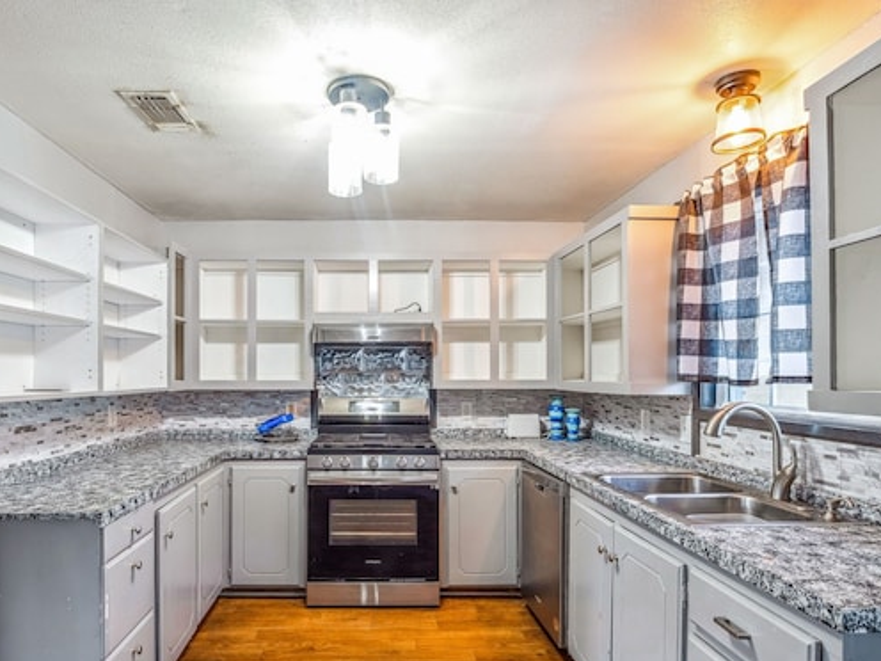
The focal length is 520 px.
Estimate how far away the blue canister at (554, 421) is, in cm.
342.6
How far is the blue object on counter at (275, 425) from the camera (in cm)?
337.3
